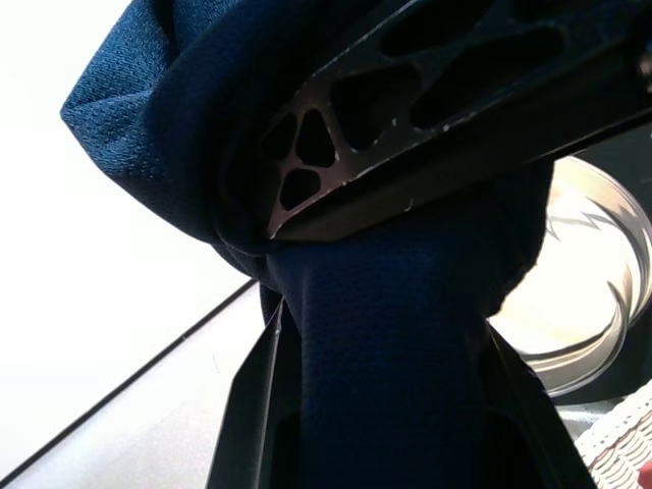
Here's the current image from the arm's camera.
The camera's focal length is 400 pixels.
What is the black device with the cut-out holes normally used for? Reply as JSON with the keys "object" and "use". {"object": "gripper", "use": "grasping and holding things"}
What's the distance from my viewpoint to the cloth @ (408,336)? 0.07 m
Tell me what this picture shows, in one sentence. A close-up shows dark blue fabric bunched up around a black gripper, with a pale surface on the left and a shiny round metal object on the right.
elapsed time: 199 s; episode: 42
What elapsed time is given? The elapsed time is 199 s.
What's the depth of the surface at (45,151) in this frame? 1.40 m
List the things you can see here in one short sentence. There is a dark blue cloth, a black gripper with cut-out holes, a shiny round metal object, a white textured material and a bit of something red.
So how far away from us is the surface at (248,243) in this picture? 0.09 m
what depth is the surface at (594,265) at 0.35 m
